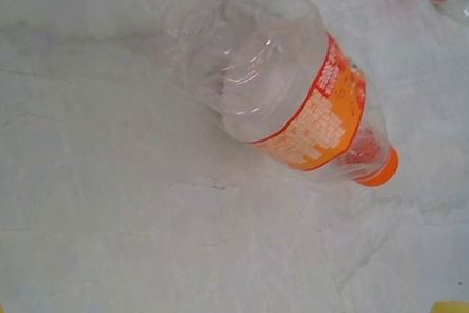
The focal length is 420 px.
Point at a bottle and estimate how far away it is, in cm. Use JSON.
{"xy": [263, 61], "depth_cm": 15.0}
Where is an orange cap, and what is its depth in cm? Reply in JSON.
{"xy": [381, 176], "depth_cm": 23.7}
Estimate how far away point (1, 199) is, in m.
0.143
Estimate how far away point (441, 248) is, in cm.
33.9
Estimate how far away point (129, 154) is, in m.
0.173
